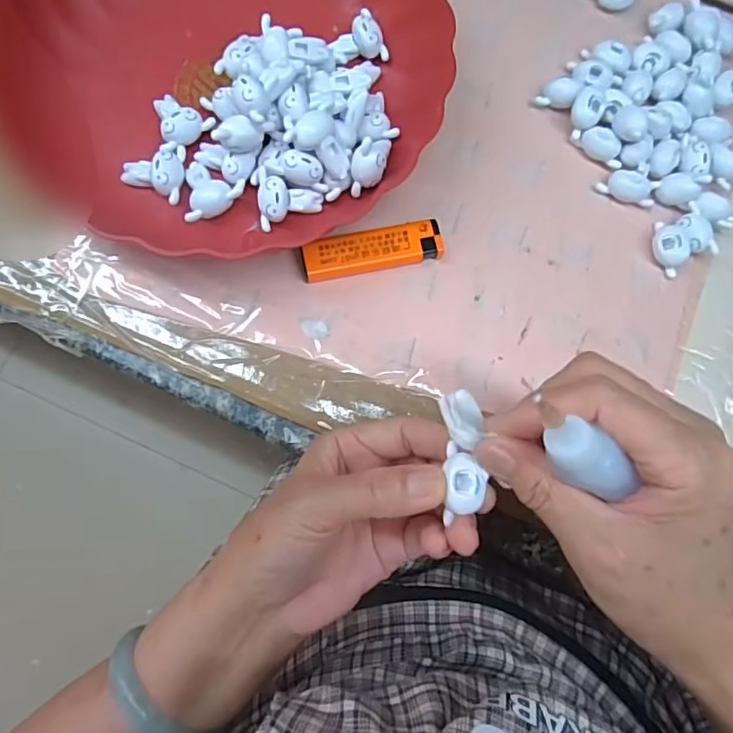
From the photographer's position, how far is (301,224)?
311 mm

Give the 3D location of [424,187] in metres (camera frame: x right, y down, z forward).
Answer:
(0.035, -0.108, 0.327)

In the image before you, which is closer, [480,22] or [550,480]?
[550,480]

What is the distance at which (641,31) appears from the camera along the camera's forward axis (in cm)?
35.2

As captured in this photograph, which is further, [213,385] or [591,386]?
[213,385]

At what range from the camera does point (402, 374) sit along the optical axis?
0.304m

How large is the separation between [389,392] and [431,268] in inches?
3.07

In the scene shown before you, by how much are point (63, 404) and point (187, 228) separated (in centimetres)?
90.0

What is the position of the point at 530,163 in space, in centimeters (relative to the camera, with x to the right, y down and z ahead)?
(10.2, -12.6, 33.5)

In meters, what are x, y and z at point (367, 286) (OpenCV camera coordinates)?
(0.001, -0.046, 0.313)

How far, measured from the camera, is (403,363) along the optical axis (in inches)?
12.02

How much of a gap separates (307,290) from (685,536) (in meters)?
0.216

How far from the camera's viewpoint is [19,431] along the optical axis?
1.026 m

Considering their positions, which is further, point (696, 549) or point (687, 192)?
point (687, 192)

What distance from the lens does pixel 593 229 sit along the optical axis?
0.330 metres

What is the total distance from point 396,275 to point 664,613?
207mm

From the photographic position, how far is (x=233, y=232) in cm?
30.8

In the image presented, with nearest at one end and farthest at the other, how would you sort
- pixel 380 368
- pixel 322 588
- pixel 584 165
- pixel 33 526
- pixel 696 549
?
pixel 696 549
pixel 322 588
pixel 380 368
pixel 584 165
pixel 33 526

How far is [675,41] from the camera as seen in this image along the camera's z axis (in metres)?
0.348

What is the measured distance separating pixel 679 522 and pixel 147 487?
1.092 metres

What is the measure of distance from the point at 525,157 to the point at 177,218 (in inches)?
8.40

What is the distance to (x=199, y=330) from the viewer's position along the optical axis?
30.7 centimetres

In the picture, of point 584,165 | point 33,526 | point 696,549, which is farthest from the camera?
point 33,526
